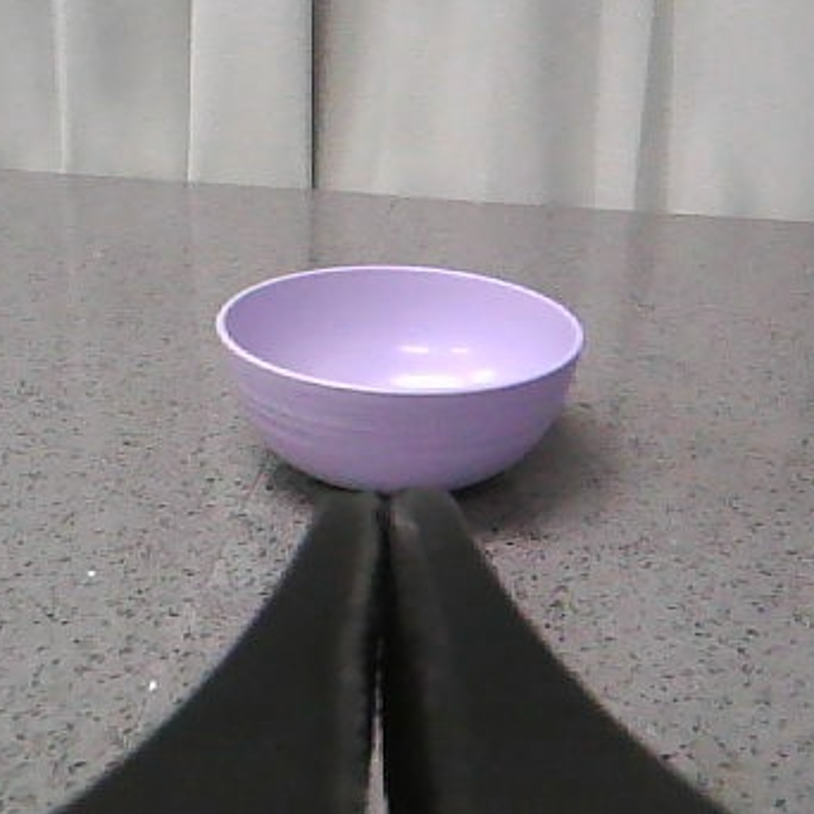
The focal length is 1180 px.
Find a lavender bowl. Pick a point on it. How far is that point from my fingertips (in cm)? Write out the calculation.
Where the fingertips would meet: at (387, 577), depth ≈ 12.0 cm
Lavender bowl: at (360, 415), depth ≈ 36.9 cm
Forward = object depth − fingertip depth = 36.9 − 12.0 = 24.9 cm
Right of the fingertips ≈ -0.8 cm
Down from the fingertips ≈ 1.1 cm
Distance = √(forward² + right² + down²) = √(24.9² + (-0.8)² + 1.1²) = 24.9 cm
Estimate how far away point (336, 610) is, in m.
0.09
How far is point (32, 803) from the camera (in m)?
0.27
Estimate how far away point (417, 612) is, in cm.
9.2
